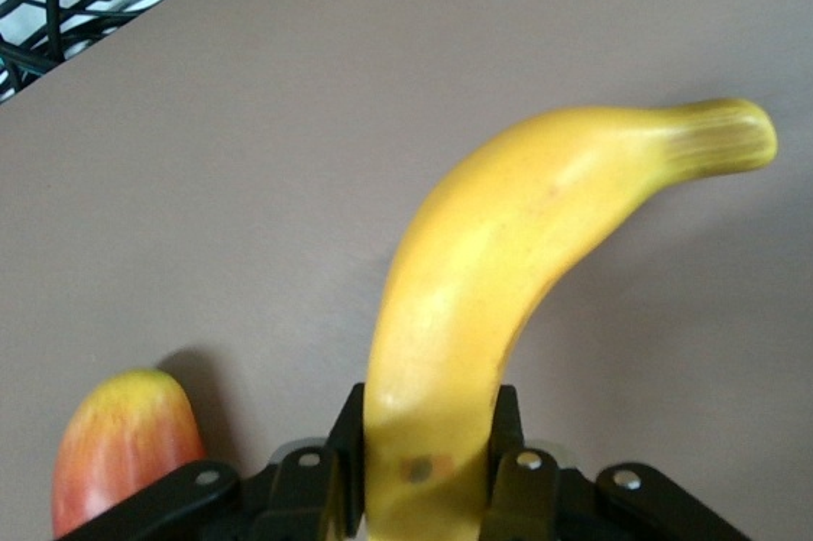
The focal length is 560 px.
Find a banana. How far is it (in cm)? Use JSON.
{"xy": [538, 196], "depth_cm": 13.0}
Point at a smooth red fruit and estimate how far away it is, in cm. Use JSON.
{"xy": [133, 430], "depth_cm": 23.7}
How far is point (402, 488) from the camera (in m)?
0.127
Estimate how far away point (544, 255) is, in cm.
13.1
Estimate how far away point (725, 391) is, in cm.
23.5
